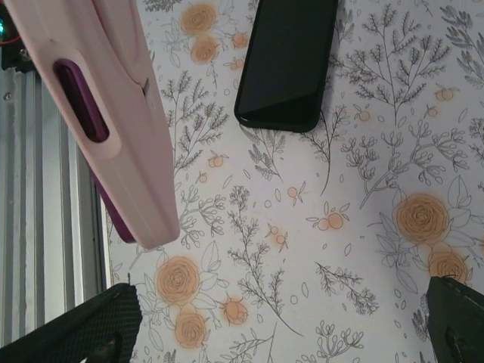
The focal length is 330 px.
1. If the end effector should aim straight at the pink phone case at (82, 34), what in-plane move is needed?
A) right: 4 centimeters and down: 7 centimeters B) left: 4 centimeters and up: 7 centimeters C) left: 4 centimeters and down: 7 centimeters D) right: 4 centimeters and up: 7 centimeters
B)
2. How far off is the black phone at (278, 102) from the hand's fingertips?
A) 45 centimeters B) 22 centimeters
B)
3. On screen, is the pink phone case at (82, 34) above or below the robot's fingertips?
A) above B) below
A)
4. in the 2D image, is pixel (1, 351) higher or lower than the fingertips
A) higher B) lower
B)
